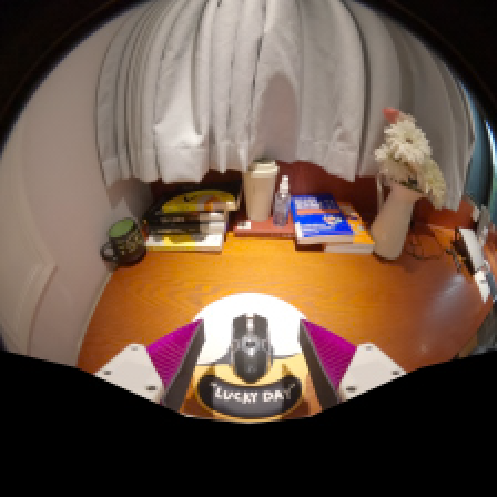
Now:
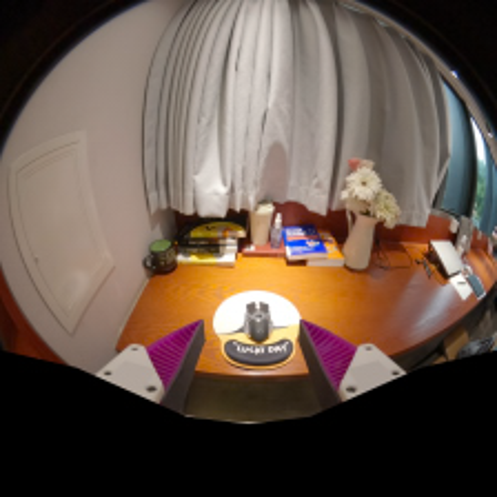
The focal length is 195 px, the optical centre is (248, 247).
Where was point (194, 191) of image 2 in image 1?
[155, 147]
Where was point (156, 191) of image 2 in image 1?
[115, 157]
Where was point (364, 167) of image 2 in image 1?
[407, 121]
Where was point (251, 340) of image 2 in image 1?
[239, 378]
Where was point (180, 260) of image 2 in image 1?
[150, 245]
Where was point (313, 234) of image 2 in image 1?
[333, 207]
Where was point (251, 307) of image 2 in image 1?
[241, 325]
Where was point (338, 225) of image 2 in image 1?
[364, 198]
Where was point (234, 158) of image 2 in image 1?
[213, 94]
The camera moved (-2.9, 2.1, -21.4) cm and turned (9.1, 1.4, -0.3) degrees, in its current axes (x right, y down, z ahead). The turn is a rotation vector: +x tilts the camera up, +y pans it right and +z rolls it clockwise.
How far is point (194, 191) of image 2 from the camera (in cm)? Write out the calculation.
Same point in image 1: (155, 147)
Lens distortion: too large to triangulate
Depth ≈ 55.3 cm
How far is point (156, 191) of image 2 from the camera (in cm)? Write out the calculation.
Same point in image 1: (115, 157)
Lens distortion: too large to triangulate
Depth ≈ 60.5 cm
